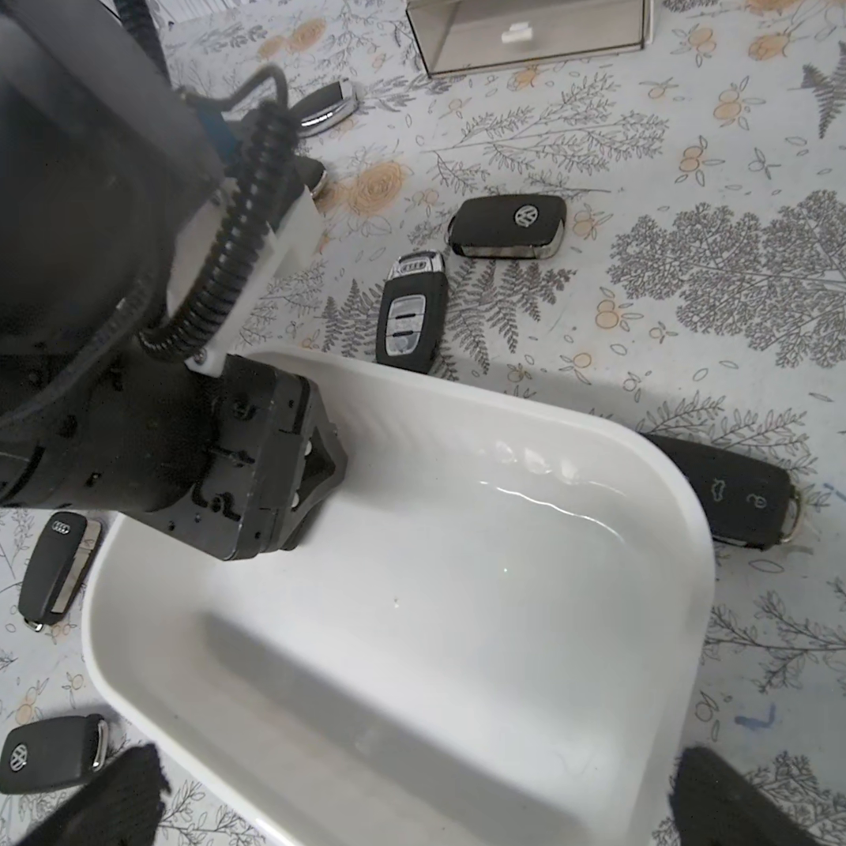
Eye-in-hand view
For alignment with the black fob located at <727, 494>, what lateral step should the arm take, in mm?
right by 121 mm

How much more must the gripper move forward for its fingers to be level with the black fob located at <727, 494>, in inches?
approx. 4.8 in

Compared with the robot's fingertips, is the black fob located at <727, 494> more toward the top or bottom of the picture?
top

